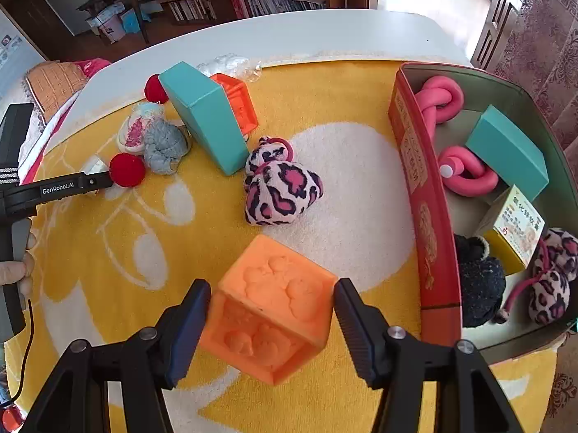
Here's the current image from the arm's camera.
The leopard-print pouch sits 0.17m from the camera.
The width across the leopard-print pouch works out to 0.05m.
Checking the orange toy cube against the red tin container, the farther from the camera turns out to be the red tin container.
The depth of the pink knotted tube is 0.18m.
